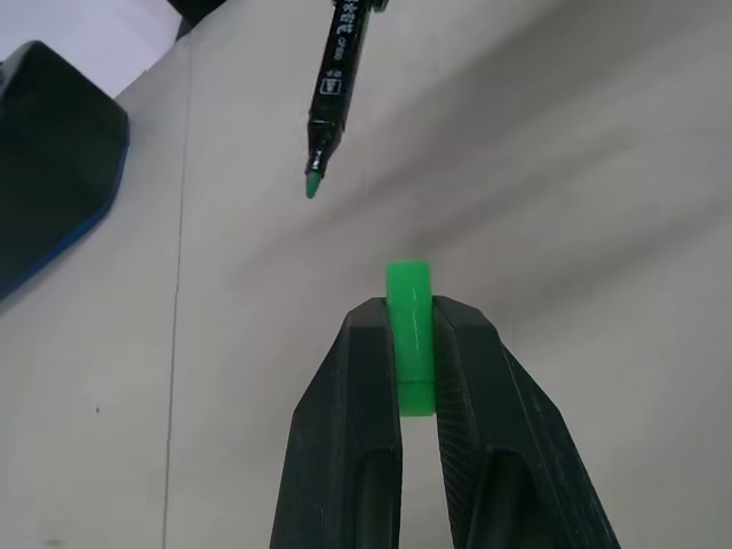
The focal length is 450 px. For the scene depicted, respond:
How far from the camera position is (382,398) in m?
0.065

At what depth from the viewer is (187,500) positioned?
212mm

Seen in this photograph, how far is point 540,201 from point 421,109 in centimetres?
9.5

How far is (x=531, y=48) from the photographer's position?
8.57 inches

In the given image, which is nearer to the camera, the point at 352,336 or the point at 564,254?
the point at 352,336

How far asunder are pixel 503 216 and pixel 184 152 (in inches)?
12.37

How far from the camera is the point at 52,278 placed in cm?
43.7

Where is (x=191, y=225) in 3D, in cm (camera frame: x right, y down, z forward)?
(-12.7, -3.7, 32.8)

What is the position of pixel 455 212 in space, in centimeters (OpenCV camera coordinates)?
(4.0, -2.9, 20.0)

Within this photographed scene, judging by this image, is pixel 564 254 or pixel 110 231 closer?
pixel 564 254

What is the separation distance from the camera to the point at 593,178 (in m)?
0.171

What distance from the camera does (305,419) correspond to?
66mm

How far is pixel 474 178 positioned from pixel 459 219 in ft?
0.069

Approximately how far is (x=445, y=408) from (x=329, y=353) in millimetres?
22

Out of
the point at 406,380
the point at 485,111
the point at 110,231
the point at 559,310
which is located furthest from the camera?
the point at 110,231

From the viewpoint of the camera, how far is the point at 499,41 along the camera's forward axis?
23.2cm

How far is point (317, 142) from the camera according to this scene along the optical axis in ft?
0.454

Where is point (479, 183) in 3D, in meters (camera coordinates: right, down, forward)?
(0.050, -0.041, 0.200)

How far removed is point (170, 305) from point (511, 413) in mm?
275

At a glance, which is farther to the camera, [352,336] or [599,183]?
[599,183]

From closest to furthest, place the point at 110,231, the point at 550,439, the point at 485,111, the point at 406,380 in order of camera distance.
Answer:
the point at 550,439
the point at 406,380
the point at 485,111
the point at 110,231

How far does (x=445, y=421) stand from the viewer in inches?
3.07
